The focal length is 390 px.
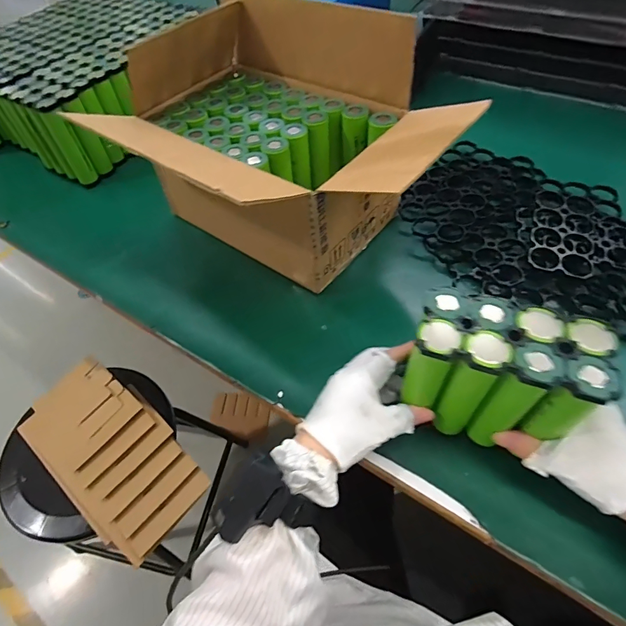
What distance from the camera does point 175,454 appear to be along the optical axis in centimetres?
64.6

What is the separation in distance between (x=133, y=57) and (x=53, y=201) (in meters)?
0.36

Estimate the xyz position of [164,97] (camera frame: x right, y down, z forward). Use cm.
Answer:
(-19.9, -28.8, 51.7)

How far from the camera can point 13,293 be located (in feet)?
5.48

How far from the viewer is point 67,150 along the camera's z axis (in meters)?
0.64

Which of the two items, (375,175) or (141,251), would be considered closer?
(375,175)

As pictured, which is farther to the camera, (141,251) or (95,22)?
(95,22)

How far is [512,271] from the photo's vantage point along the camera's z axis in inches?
19.72

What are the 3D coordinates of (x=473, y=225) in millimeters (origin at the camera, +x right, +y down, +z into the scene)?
(215, -117, 536)

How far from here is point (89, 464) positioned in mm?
644

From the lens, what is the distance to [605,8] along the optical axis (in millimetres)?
642

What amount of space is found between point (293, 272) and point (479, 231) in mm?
255

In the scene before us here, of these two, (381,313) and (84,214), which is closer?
(381,313)

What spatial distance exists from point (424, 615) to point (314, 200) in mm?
447

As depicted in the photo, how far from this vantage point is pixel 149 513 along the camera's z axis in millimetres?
597

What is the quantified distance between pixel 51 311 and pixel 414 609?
1.81 metres

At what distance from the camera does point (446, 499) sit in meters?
0.36

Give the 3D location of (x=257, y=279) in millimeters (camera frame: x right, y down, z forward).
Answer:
(-84, -51, 588)

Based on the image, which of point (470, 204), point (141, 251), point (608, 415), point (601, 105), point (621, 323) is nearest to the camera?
point (608, 415)

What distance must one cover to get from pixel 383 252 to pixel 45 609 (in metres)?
1.19

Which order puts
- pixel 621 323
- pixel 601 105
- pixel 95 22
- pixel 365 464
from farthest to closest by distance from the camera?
pixel 95 22 → pixel 601 105 → pixel 621 323 → pixel 365 464

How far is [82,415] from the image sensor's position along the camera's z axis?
69.4 centimetres

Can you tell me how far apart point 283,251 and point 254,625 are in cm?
38.6
